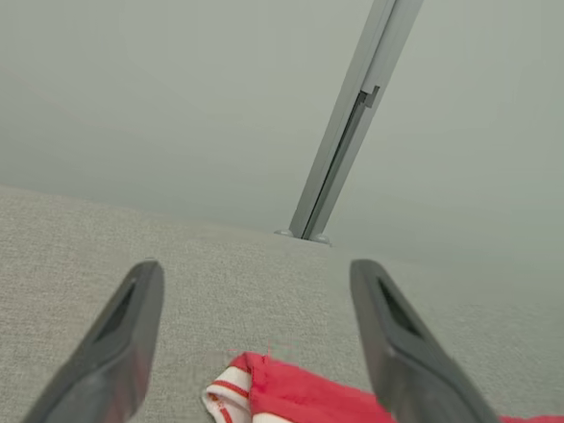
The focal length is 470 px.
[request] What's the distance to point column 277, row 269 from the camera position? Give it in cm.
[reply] 39.5 cm.
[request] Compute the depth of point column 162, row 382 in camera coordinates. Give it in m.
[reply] 0.240 m.
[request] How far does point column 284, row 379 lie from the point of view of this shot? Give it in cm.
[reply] 25.7 cm.
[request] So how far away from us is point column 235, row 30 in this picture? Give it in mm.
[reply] 652 mm.
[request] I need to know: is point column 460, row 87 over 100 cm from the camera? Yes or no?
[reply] No.
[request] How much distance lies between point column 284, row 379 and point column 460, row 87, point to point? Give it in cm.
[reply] 64.4 cm.
